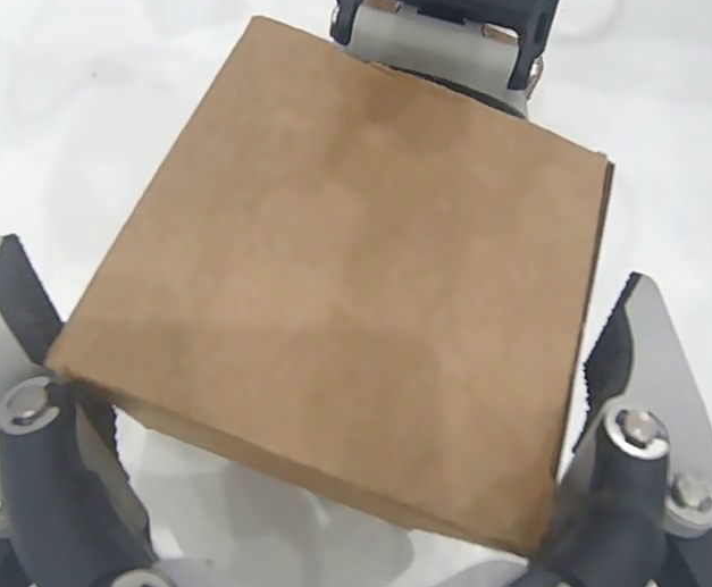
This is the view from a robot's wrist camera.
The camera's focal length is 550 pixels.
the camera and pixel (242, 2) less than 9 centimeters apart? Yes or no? no
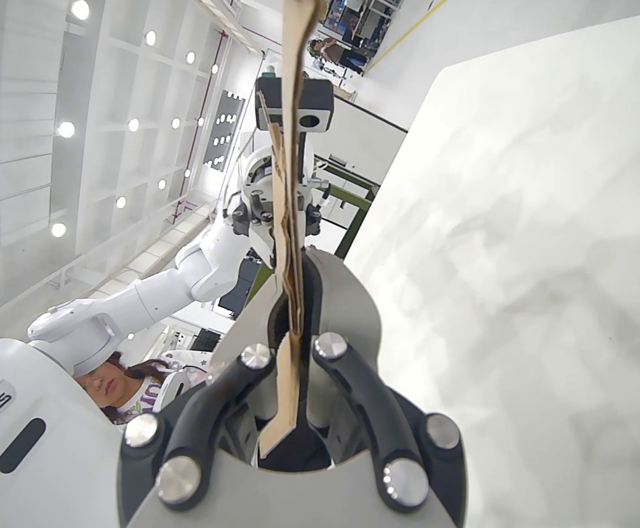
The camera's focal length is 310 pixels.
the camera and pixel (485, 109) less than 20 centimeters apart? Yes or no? no
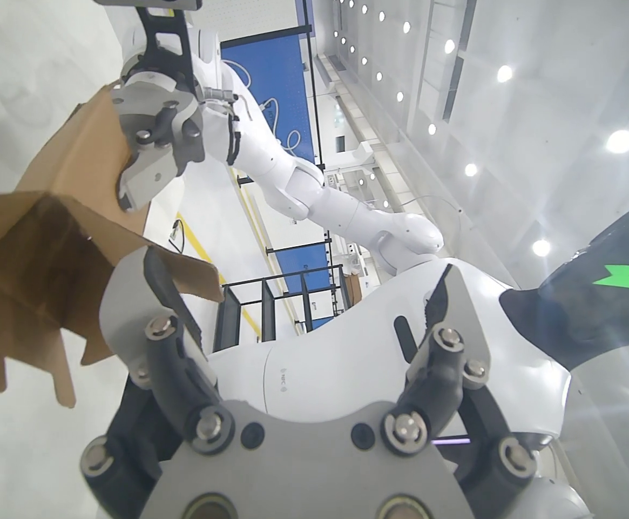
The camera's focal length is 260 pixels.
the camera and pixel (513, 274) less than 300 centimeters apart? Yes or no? no
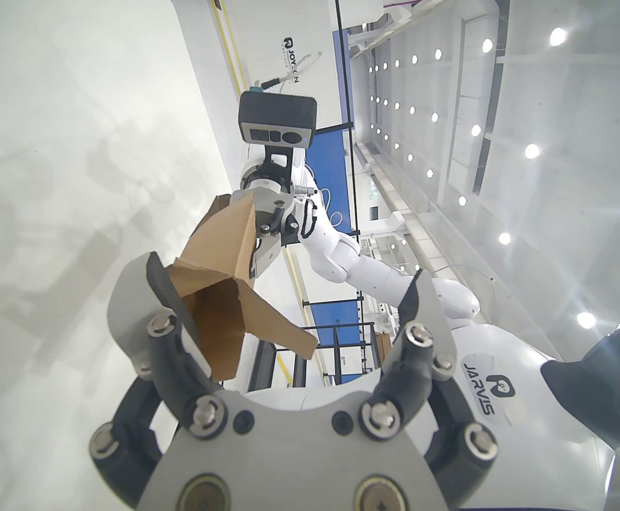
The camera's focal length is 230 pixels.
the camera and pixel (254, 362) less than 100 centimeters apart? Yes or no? no
